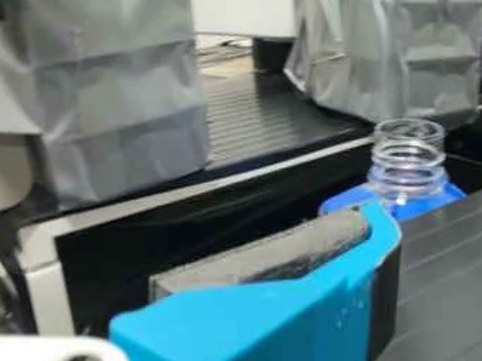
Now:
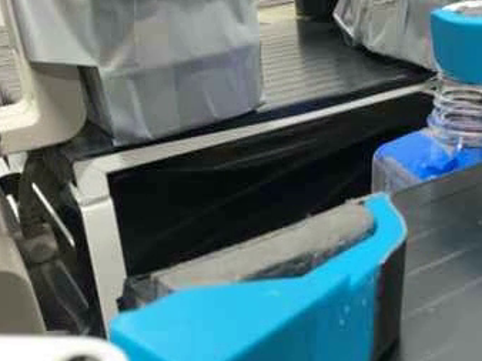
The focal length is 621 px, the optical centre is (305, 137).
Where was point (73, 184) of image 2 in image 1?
[18, 250]
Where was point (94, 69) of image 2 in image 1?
[39, 136]
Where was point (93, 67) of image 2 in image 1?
[38, 135]
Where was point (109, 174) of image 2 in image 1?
[57, 238]
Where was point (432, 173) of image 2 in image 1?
hidden
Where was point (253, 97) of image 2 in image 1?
[200, 157]
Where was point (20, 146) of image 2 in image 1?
out of view
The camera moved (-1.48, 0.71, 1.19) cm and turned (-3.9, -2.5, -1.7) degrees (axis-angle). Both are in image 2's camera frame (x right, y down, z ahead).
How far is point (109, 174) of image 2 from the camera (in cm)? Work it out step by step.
In image 1: (57, 238)
Lens distortion: small
Without the rotation = (57, 238) rotated by (3.9, 2.5, 1.7) degrees = (88, 187)
Parallax in x = 88 − 109 = -21 px
Pixels from centre = 88 − 305 = -217 px
Depth = (focal length × move right − pixels from centre × move ahead) / parallax = (621 × (-1.48) − (-217) × 1.19) / (-21) = (-919.08 − (-258.23)) / (-21) = -660.85 / (-21) = 31.5 cm
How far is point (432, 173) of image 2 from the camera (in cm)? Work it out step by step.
In image 1: hidden, so can't triangulate
Depth by eye ≈ 29.8 cm
